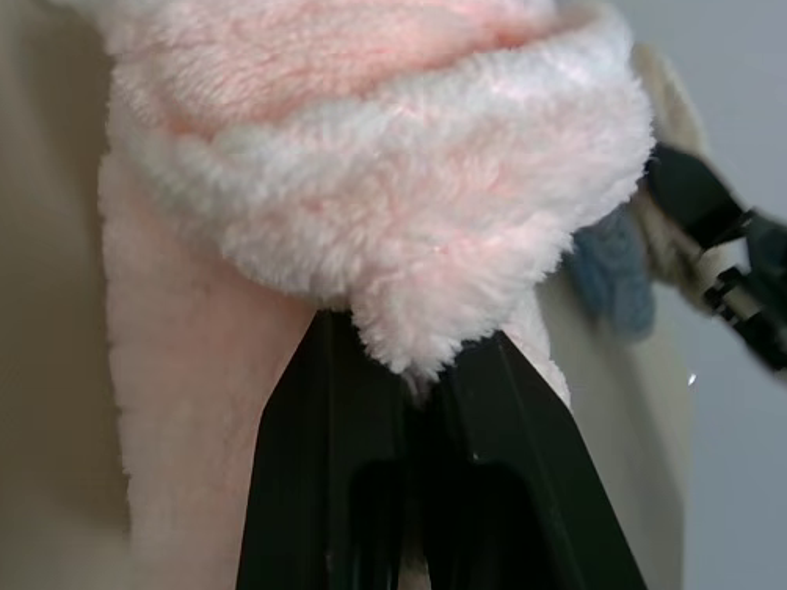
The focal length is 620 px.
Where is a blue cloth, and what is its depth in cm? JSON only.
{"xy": [607, 261], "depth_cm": 35.3}
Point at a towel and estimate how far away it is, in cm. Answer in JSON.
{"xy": [366, 120], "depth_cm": 6.6}
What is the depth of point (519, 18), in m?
0.086
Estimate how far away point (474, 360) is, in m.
0.065
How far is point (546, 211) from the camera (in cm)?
6.7
